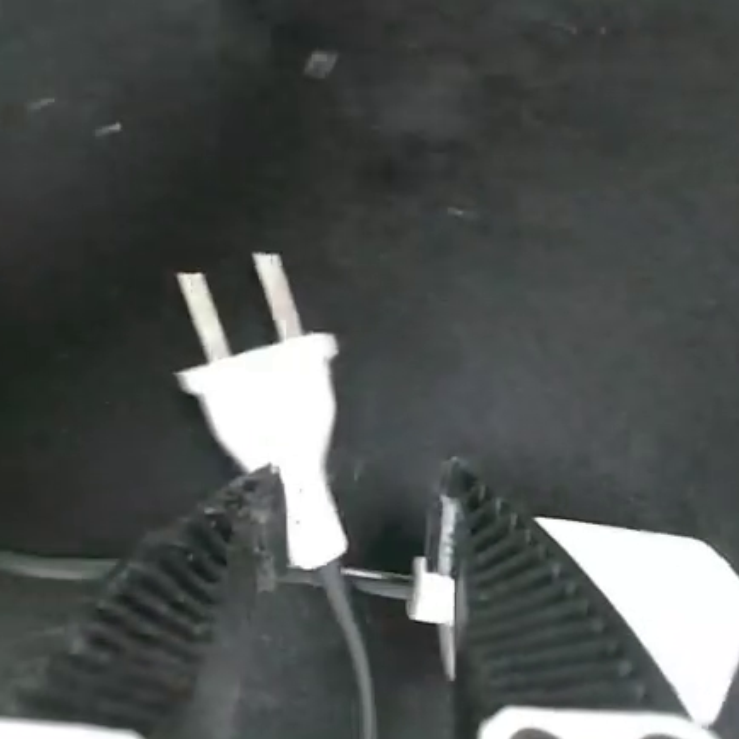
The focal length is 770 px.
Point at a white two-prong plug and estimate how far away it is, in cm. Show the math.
Location: (264, 397)
Opposite edges: (219, 441), (329, 373)
Span in the image = √((329 − 219)² + (441 − 373)²) = 129 px
Physical span ≈ 2.3 cm
Distance from the camera = focal length × physical span ÷ span in the image = 770 × 2.3 ÷ 129 = 13.7 cm
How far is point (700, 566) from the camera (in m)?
0.148
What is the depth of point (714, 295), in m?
0.136
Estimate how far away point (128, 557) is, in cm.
10.5
